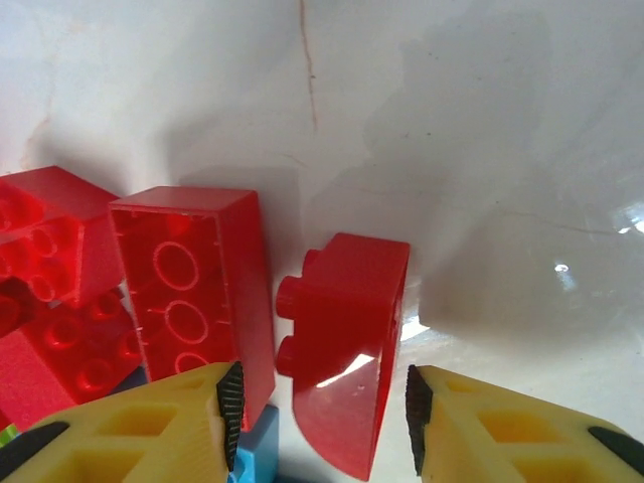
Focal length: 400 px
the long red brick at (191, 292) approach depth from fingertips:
0.014 m
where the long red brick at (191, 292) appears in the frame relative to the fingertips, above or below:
above
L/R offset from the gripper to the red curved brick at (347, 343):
0.004 m to the right
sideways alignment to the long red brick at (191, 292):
0.034 m to the left
